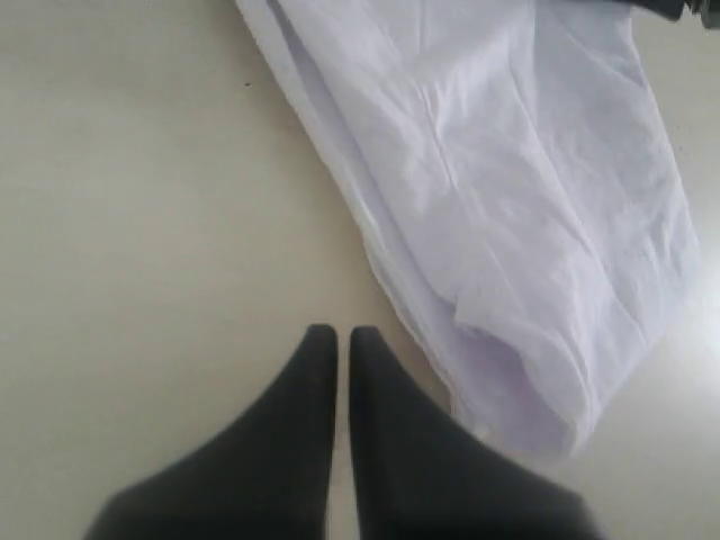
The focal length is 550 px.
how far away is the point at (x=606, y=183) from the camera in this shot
33.8 centimeters.
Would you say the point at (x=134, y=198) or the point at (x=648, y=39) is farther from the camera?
The point at (x=648, y=39).
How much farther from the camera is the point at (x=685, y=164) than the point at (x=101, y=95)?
17.8 centimeters.
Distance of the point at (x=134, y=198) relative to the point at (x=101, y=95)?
4.4 centimeters.
